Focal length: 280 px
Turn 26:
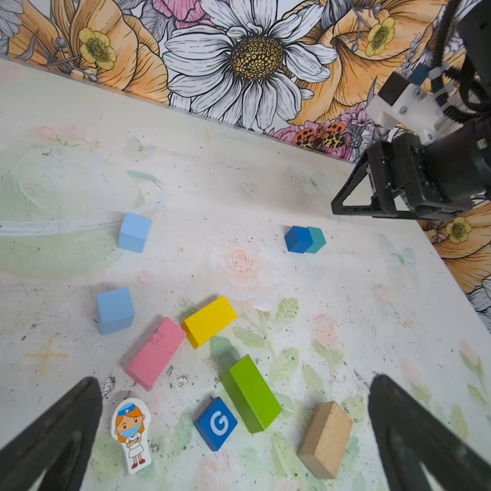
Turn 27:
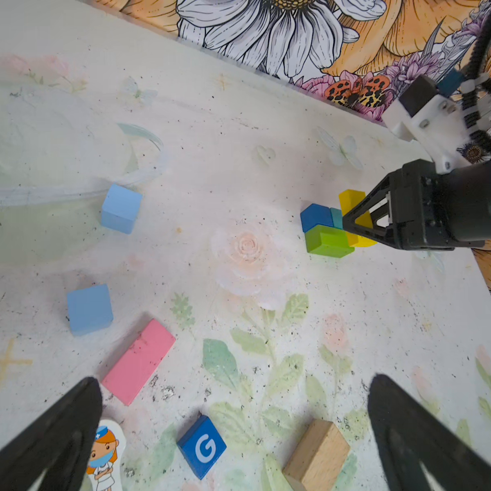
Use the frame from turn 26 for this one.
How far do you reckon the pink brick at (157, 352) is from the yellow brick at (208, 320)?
65 mm
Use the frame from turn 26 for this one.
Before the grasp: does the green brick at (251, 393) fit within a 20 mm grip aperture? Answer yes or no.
no
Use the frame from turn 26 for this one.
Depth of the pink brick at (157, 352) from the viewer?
273 mm
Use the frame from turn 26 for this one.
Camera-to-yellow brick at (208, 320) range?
316 mm
